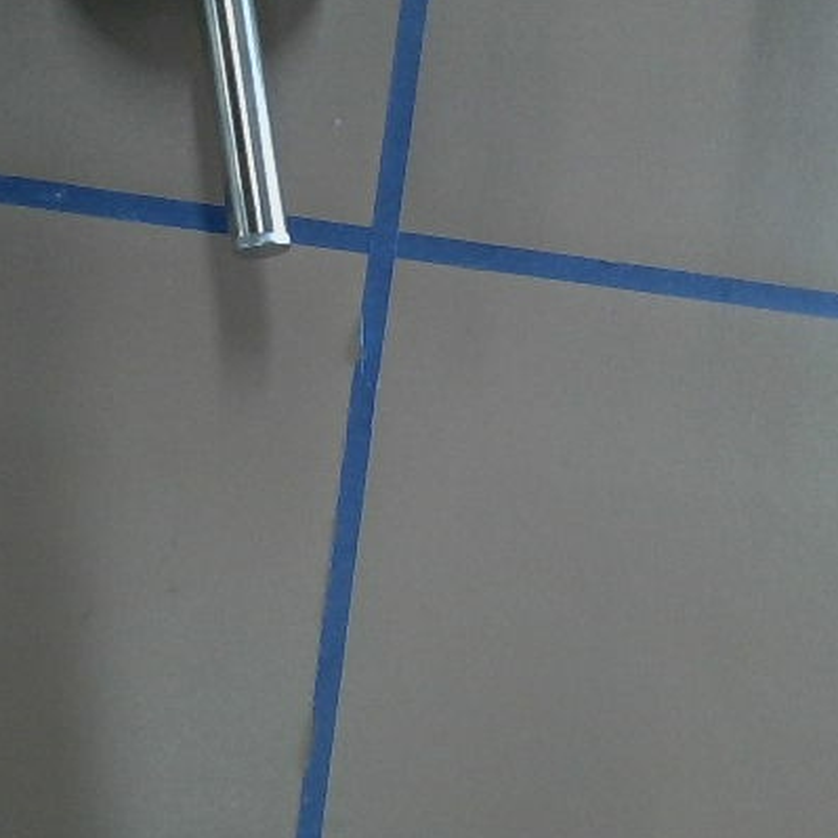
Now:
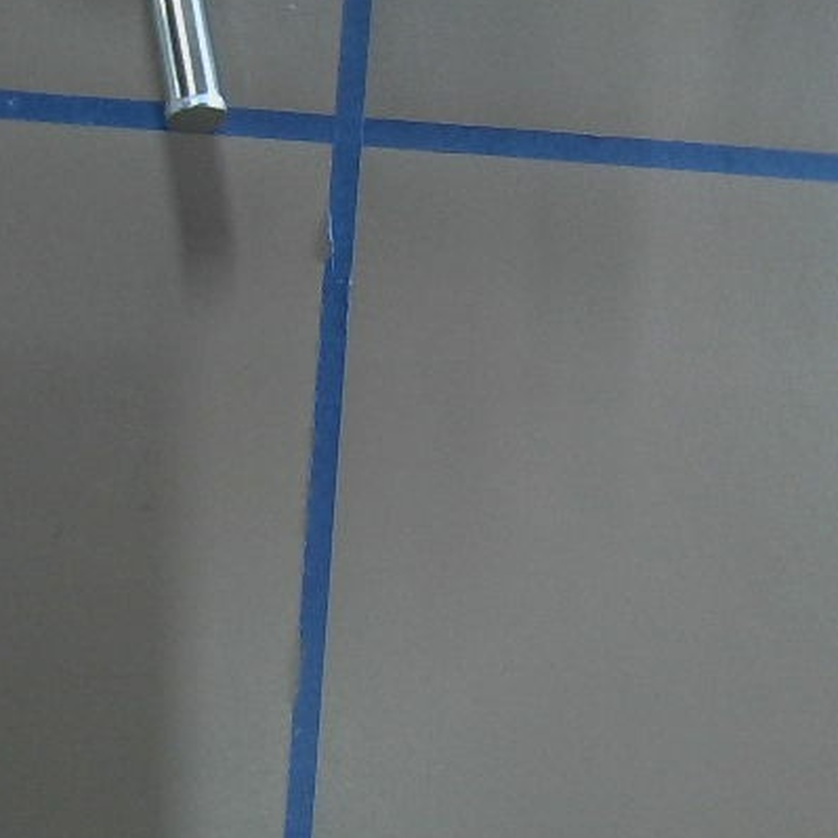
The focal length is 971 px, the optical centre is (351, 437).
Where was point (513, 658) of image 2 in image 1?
[505, 734]
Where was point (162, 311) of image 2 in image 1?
[199, 404]
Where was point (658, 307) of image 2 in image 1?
[653, 421]
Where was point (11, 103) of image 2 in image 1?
[61, 196]
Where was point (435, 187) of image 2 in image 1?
[461, 301]
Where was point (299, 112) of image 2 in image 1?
[338, 222]
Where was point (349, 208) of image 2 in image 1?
[380, 316]
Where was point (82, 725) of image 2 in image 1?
[104, 789]
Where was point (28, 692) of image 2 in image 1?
[53, 757]
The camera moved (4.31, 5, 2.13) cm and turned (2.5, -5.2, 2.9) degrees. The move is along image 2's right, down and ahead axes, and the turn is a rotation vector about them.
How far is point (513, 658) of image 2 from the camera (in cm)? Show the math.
In image 1: (505, 734)
Lens distortion: small
Without the rotation = (505, 734) rotated by (-2.5, 5.2, -2.9) degrees = (616, 777)
Shift in y = 777 − 658 = 119 px
Pixels from centre = 777 − 437 = 340 px
Depth = (focal length × move down − pixels from centre × move ahead) / shift = (971 × 5 − 340 × 2.13) / 119 = (4855 − 724.2) / 119 = 4130.8 / 119 = 34.7 cm
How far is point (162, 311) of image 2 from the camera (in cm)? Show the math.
In image 1: (199, 404)
Lens distortion: small
Without the rotation = (199, 404) rotated by (-2.5, 5.2, -2.9) degrees = (288, 452)
Shift in y = 452 − 311 = 141 px
Pixels from centre = 452 − 437 = 15 px
Depth = (focal length × move down − pixels from centre × move ahead) / shift = (971 × 5 − 15 × 2.13) / 141 = (4855 − 31.95) / 141 = 4823.05 / 141 = 34.2 cm
